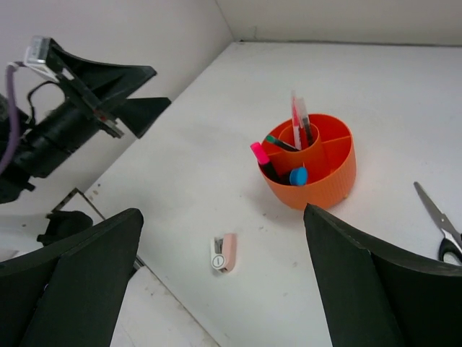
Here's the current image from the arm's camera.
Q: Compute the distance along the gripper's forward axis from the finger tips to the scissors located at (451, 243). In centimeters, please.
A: 8.3
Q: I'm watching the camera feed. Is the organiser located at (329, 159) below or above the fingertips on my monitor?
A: above
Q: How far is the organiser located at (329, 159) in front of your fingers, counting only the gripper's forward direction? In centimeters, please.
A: 21.3
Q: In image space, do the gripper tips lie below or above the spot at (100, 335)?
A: above
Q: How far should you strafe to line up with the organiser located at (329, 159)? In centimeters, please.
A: right 15.3
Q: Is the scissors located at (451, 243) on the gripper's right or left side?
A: right
